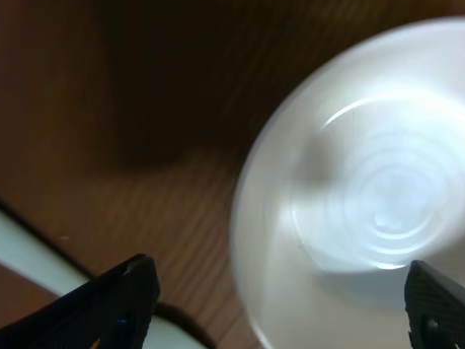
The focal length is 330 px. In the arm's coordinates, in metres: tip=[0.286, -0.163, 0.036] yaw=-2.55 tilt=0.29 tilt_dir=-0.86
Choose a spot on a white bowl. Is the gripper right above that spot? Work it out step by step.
White bowl: pixel (454, 103)
Going straight down, the gripper lands at: (280, 230)
Offset right in the image ≈ 0.068 m
Offset up in the image ≈ 0.054 m
Image right, in the arm's axes = (cos(yaw), sin(yaw)) = (cos(-2.55), sin(-2.55)) = (-0.830, -0.558)
Image up, in the arm's axes = (-sin(yaw), cos(yaw)) = (0.558, -0.830)
Move = offset right × image right + offset up × image up = 0.068 × (-0.830, -0.558) + 0.054 × (0.558, -0.830) = (-0.026, -0.083) m
Target = tip + move = (0.286, -0.163) + (-0.026, -0.083) = (0.260, -0.246) m
Distance to move = √((-0.026)² + (-0.083)²) = 0.087 m
Lined up (within 0.02 m)? 0.087 ≥ 0.02, so no
